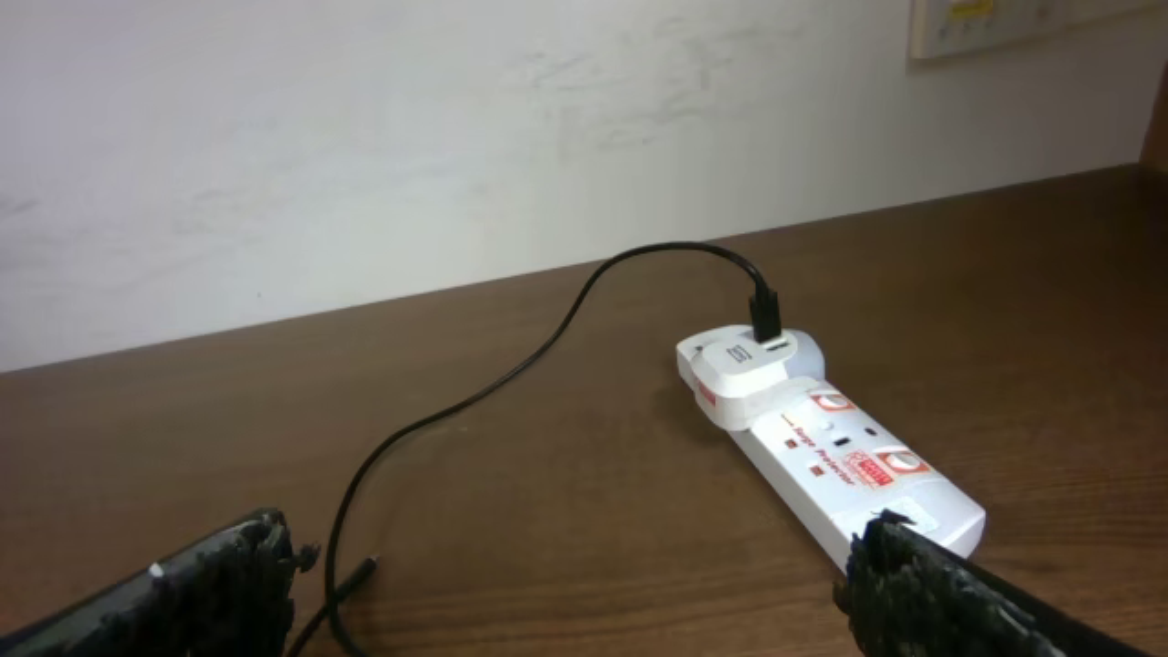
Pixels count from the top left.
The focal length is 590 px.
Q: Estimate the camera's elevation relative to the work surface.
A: 24.9 cm
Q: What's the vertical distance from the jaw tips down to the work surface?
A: 17.3 cm
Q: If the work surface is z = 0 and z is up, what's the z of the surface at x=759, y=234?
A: 0.0 cm
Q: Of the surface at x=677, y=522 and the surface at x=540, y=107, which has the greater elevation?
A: the surface at x=540, y=107
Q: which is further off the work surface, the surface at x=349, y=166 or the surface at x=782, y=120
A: the surface at x=349, y=166
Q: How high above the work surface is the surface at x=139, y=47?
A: 27.9 cm
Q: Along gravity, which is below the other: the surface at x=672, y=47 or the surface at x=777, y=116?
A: the surface at x=777, y=116
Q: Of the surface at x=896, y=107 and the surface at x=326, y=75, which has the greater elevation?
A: the surface at x=326, y=75
